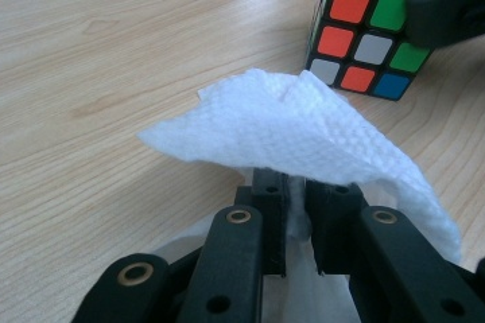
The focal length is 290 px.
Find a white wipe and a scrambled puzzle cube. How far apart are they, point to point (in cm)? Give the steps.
White wipe: at (270, 120), depth ≈ 9.0 cm
Scrambled puzzle cube: at (363, 58), depth ≈ 14.5 cm
Offset across the image ≈ 6.1 cm
Depth offset = 14.5 - 9.0 = 5.5 cm
Total distance = √(offset across the image² + depth offset²) = √(6.1² + 5.5²) = 8.2 cm
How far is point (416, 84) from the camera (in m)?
0.176
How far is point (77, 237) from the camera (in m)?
0.103
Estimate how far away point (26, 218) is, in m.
0.105
